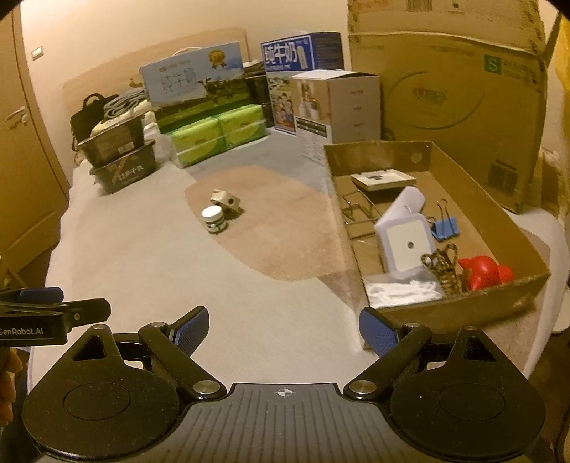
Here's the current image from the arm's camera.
**Question:** The brass trinket at pixel x=443, y=265 and the surface at x=289, y=206: distance? (in m) Digits only.
**Answer:** 0.254

**Question:** Which is at a greater distance from the camera, the big cardboard box at pixel x=448, y=107 or the red toy at pixel x=484, y=272?
**Answer:** big cardboard box

**Question:** how far away is the small white-lidded jar at pixel x=213, y=220 from the camera in this shot
(in m) Digits only.
**Answer:** 0.383

